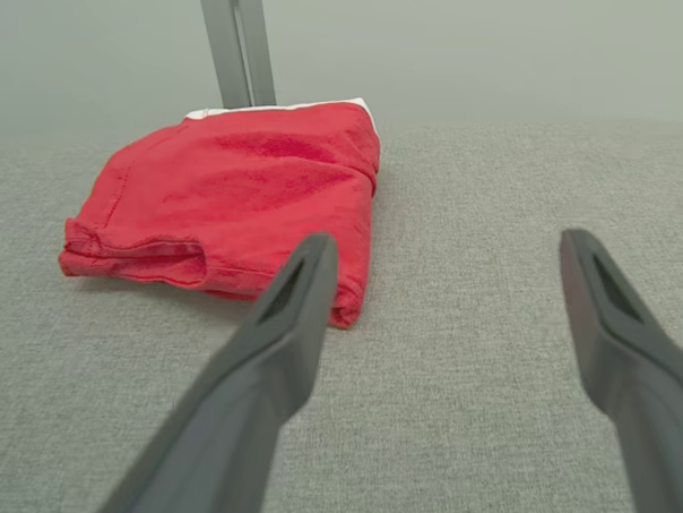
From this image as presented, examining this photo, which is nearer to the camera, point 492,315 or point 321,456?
point 321,456

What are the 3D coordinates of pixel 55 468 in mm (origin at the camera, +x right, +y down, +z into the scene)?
(-109, 81, 239)

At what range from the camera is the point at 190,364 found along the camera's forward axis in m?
0.27

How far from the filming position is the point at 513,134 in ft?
1.51

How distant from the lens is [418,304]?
0.29m

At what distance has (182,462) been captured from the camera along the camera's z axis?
0.07 m

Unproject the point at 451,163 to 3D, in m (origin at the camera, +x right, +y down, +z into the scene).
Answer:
(0.083, -0.070, 0.413)

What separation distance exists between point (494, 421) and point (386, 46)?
613 millimetres

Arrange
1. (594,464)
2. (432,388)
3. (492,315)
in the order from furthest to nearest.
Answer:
(492,315) > (432,388) > (594,464)

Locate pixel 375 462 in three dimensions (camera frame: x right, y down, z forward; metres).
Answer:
(0.014, 0.080, 0.227)

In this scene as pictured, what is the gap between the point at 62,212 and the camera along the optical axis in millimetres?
385

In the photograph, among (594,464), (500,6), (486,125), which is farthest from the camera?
(500,6)

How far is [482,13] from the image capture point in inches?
27.30

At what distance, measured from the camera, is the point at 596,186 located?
0.37 metres

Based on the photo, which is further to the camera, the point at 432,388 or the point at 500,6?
the point at 500,6

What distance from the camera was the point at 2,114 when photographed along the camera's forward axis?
0.86 metres

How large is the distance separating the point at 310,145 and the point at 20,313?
171 millimetres

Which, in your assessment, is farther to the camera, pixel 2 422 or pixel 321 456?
pixel 2 422

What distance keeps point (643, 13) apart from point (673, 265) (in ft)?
1.75

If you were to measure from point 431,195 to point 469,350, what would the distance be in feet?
0.46

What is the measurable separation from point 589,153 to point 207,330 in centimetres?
31.7

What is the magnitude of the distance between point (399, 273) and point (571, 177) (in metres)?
0.17

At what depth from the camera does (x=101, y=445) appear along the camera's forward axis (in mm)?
244
